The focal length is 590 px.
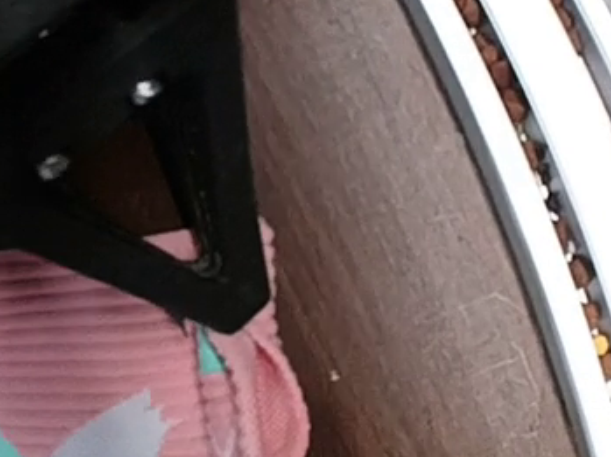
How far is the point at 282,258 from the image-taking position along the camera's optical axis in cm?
15.6

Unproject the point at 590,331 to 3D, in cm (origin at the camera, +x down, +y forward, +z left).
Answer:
(2.9, 15.3, -8.1)

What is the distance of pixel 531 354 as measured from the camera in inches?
6.04

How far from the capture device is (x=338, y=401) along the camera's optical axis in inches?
6.01

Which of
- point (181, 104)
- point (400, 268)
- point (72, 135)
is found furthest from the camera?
point (400, 268)

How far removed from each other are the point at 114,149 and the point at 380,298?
8.4cm

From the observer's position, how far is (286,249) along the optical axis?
15.6 cm

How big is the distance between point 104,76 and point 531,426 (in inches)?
5.51

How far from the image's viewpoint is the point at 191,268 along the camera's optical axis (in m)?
0.13

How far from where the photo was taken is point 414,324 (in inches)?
6.08

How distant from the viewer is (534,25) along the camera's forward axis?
0.16 meters

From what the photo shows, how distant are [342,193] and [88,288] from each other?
72 mm

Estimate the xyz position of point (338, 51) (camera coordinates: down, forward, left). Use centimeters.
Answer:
(-5.0, 16.1, -1.0)

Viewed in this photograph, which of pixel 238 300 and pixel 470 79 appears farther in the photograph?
pixel 470 79

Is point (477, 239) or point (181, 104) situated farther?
point (477, 239)

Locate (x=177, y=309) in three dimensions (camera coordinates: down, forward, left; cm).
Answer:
(1.8, 12.6, 2.8)

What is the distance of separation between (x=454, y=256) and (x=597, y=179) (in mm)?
49

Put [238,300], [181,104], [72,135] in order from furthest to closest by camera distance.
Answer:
[238,300], [181,104], [72,135]

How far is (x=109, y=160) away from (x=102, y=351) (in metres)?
0.05

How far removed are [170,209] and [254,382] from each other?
0.170ft

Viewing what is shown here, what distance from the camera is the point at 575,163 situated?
0.514 feet

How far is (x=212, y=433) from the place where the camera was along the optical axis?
14.4cm

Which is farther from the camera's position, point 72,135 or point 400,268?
point 400,268
